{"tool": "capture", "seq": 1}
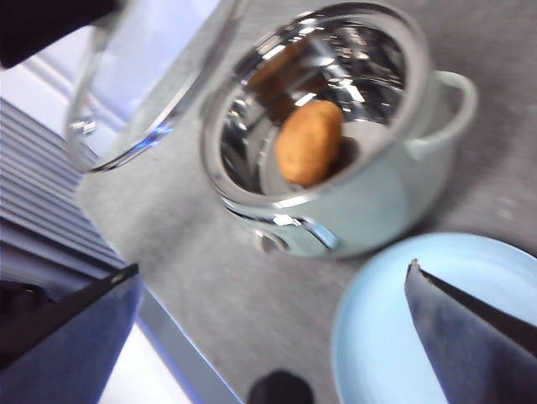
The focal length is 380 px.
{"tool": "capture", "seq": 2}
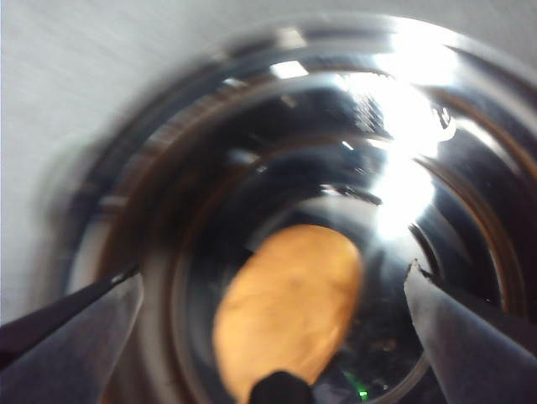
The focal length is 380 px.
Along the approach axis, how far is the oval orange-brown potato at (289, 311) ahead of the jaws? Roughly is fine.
2 cm

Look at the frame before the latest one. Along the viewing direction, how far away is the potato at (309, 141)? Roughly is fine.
38 cm

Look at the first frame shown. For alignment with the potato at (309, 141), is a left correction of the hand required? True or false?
false

